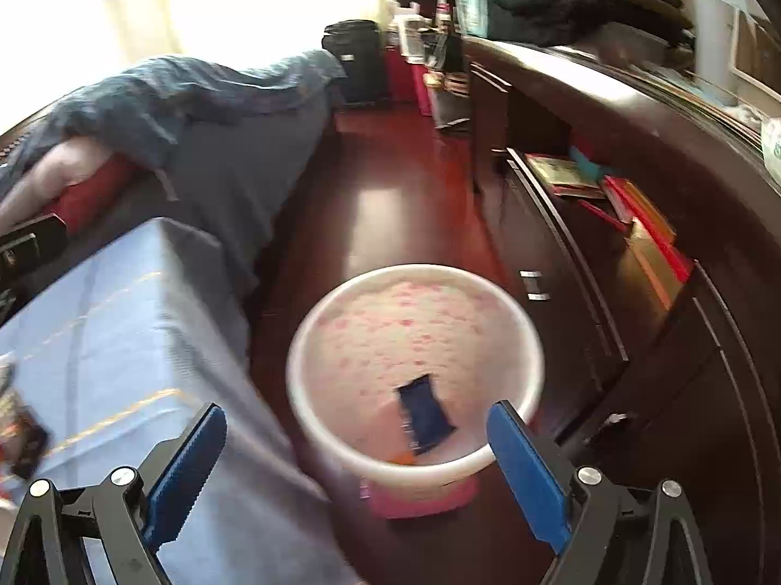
> Straight-line distance, the blue packet located at (423, 414) to the pink-speckled bin located at (415, 284), in centimetres? Roughly is fine. Don't use digits.
Nineteen centimetres
> would the blue packet be more than 8.4 centimetres across
No
> The blue-covered counter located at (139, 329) — depth, in centimetres? Roughly is fine. Don't use digits.
Twenty-four centimetres
